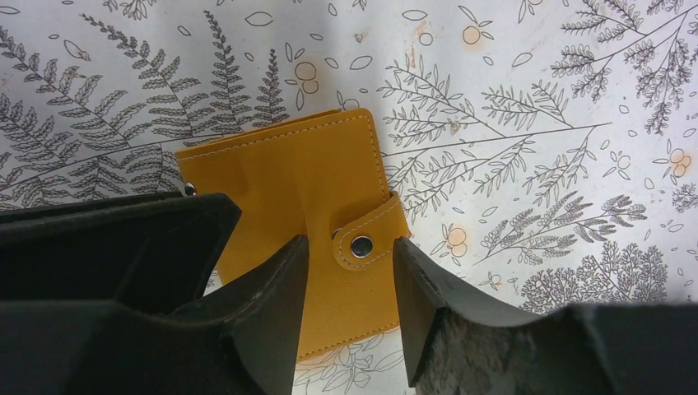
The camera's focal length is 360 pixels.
Prompt: Tell me the x, y, z offset in inches from the gripper's fingertips to the round metal snap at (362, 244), along camera axes x right, y up, z forward.
Response: (0.2, 0.0, 0.1)

